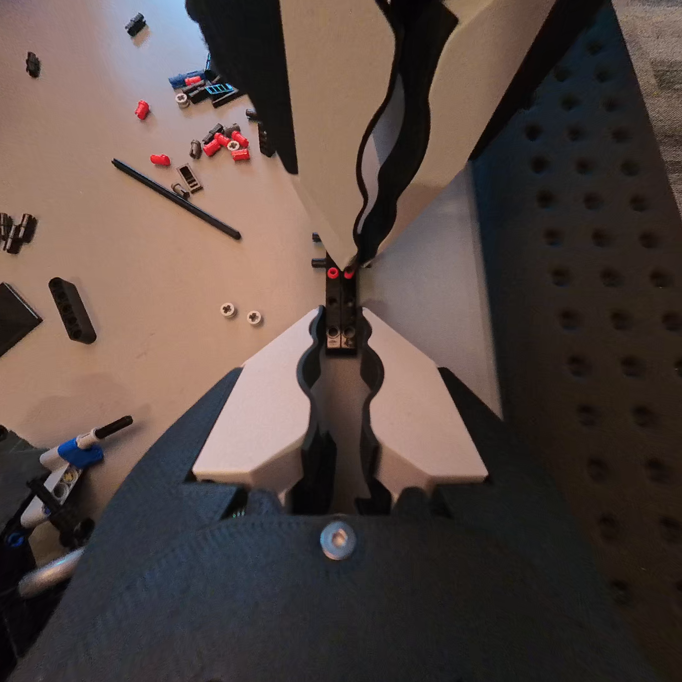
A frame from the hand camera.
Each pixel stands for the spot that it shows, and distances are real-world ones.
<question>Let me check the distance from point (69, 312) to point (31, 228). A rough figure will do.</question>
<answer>3 inches</answer>
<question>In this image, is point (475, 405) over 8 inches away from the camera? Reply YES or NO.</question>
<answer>NO</answer>
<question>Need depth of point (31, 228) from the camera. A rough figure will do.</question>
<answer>7 inches</answer>
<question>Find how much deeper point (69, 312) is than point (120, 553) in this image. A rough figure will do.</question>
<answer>4 inches</answer>
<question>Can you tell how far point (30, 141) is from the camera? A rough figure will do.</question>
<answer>7 inches</answer>
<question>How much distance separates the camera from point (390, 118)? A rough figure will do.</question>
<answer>7 inches</answer>
